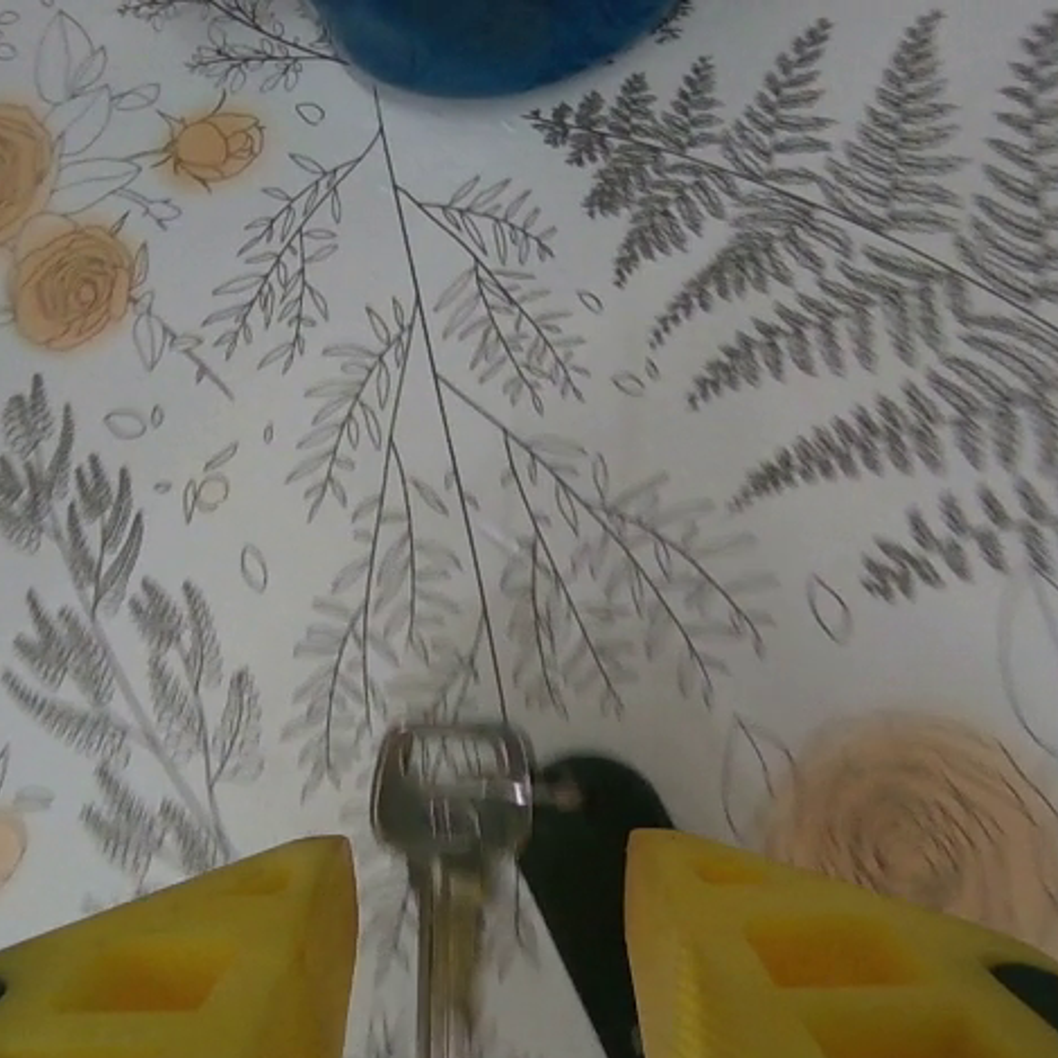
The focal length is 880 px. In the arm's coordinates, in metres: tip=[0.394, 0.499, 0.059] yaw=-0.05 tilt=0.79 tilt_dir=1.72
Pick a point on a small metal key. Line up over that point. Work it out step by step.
Small metal key: pixel (452, 806)
Where the gripper would land: (533, 868)
Offset right in the picture: about -0.011 m
Offset up in the picture: about 0.008 m
Picture right, in the arm's axes = (cos(yaw), sin(yaw)) = (cos(-0.05), sin(-0.05)) = (0.999, -0.050)
Picture up, in the arm's axes = (-sin(yaw), cos(yaw)) = (0.050, 0.999)
Move = offset right * picture right + offset up * picture up = -0.011 * (0.999, -0.050) + 0.008 * (0.050, 0.999) = (-0.011, 0.009) m
New position = tip + move = (0.394, 0.499) + (-0.011, 0.009) = (0.383, 0.508) m
Length of the move = sqrt((-0.011)^2 + 0.009^2) = 0.014 m
Already lined up (within 0.02 m)? 0.014 < 0.02, so yes
